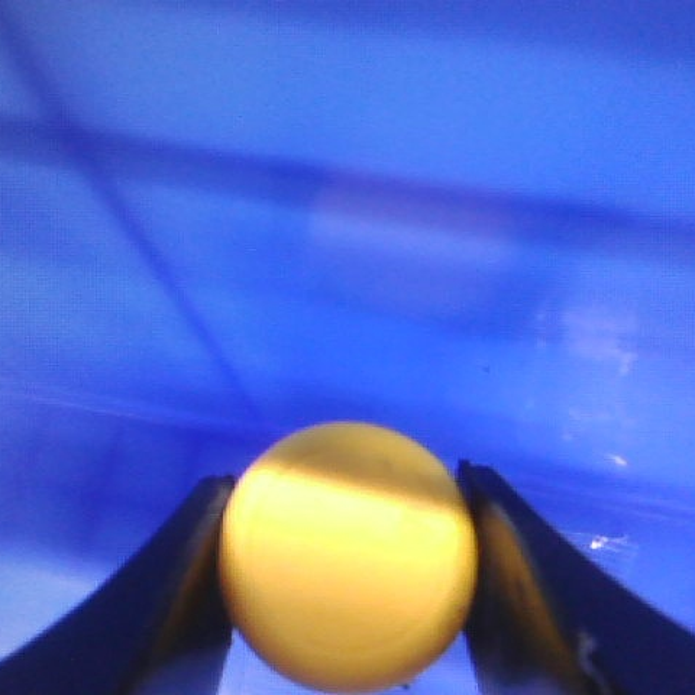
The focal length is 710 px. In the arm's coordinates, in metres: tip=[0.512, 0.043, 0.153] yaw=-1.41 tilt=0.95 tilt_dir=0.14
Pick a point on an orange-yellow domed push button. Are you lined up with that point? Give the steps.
Orange-yellow domed push button: at (348, 556)
Where the gripper would land if lowered vertically: (351, 526)
Gap right in the picture: about 0.000 m
Gap up in the picture: about -0.007 m
Picture right, in the arm's axes = (cos(yaw), sin(yaw)) = (cos(-1.41), sin(-1.41)) = (0.160, -0.987)
Picture up, in the arm's axes = (-sin(yaw), cos(yaw)) = (0.987, 0.160)
Move = gap right * picture right + gap up * picture up = 0.000 * (0.160, -0.987) + (-0.007) * (0.987, 0.160) = (-0.007, -0.001) m
Target = tip + move = (0.512, 0.043) + (-0.007, -0.001) = (0.505, 0.042) m
Length of the move = sqrt((-0.007)^2 + (-0.001)^2) = 0.007 m
Lined up (within 0.02 m)? 0.007 < 0.02, so yes
